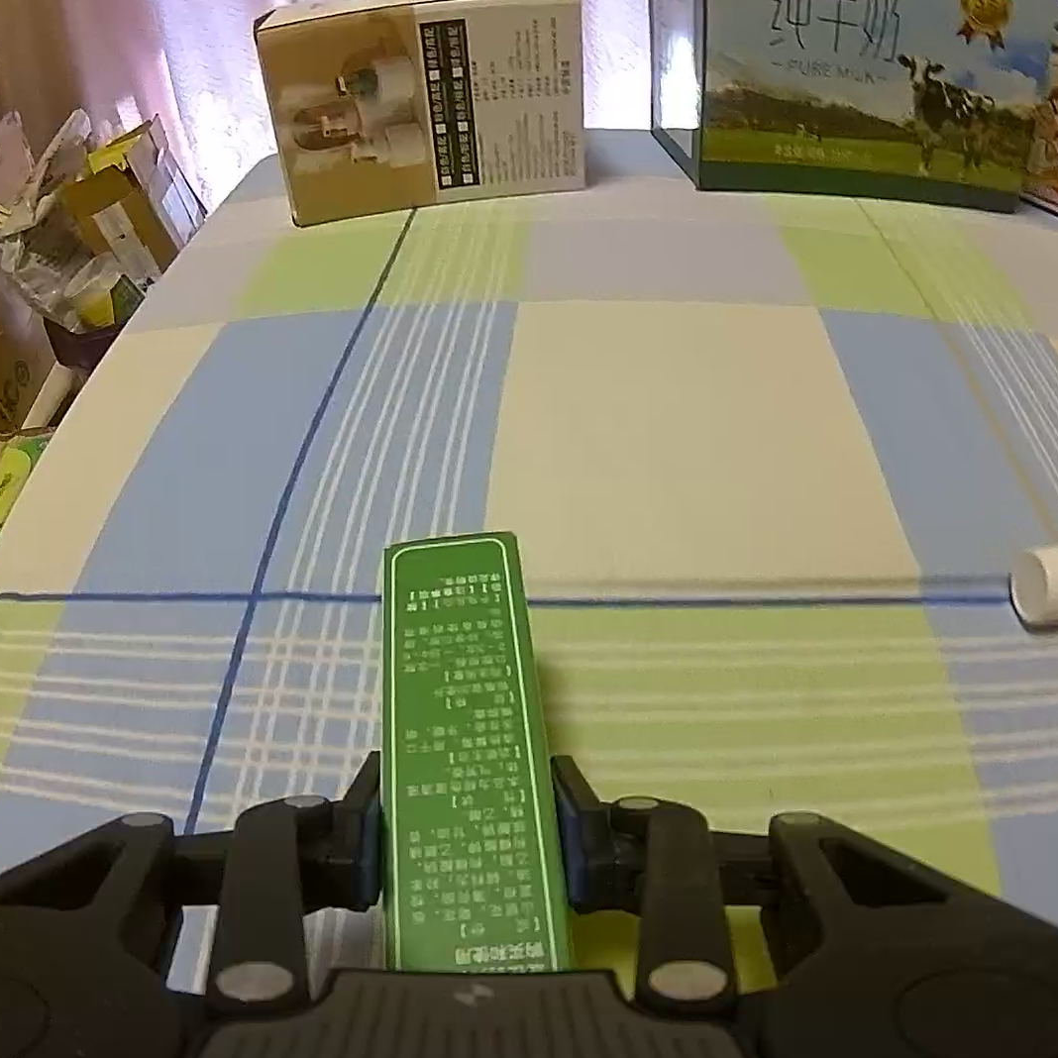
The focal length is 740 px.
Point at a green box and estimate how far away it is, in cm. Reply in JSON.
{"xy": [474, 893], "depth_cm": 9.8}
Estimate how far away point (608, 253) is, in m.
0.350
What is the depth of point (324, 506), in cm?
25.3
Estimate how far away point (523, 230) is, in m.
0.374
